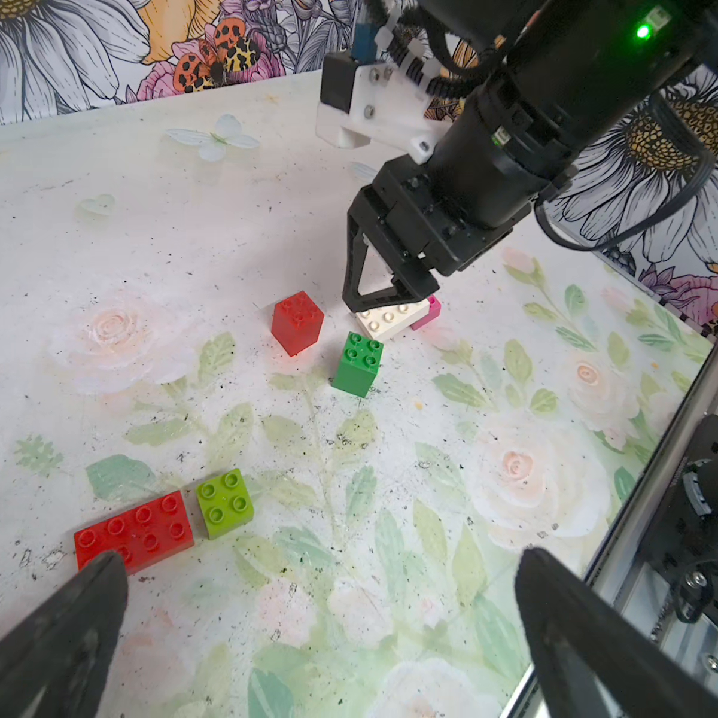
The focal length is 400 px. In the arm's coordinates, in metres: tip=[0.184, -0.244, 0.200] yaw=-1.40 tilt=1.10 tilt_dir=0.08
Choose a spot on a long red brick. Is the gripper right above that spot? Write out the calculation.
Long red brick: pixel (137, 530)
Where the gripper would land: (271, 624)
Gap right in the image: about -0.087 m
Gap up in the image: about 0.043 m
Image right, in the arm's axes = (cos(yaw), sin(yaw)) = (cos(-1.40), sin(-1.40)) = (0.170, -0.985)
Image up, in the arm's axes = (-sin(yaw), cos(yaw)) = (0.985, 0.170)
Move = gap right * image right + gap up * image up = -0.087 * (0.170, -0.985) + 0.043 * (0.985, 0.170) = (0.028, 0.093) m
Goal = tip + move = (0.184, -0.244) + (0.028, 0.093) = (0.212, -0.151) m
Distance to move = sqrt(0.028^2 + 0.093^2) = 0.097 m
Lined up (within 0.02 m)? 0.097 >= 0.02, so no
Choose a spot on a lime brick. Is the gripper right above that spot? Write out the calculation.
Lime brick: pixel (227, 501)
Where the gripper would land: (271, 624)
Gap right in the image: about -0.036 m
Gap up in the image: about 0.062 m
Image right, in the arm's axes = (cos(yaw), sin(yaw)) = (cos(-1.40), sin(-1.40)) = (0.170, -0.985)
Image up, in the arm's axes = (-sin(yaw), cos(yaw)) = (0.985, 0.170)
Move = gap right * image right + gap up * image up = -0.036 * (0.170, -0.985) + 0.062 * (0.985, 0.170) = (0.055, 0.046) m
Goal = tip + move = (0.184, -0.244) + (0.055, 0.046) = (0.239, -0.198) m
Distance to move = sqrt(0.055^2 + 0.046^2) = 0.072 m
Lined up (within 0.02 m)? 0.072 >= 0.02, so no
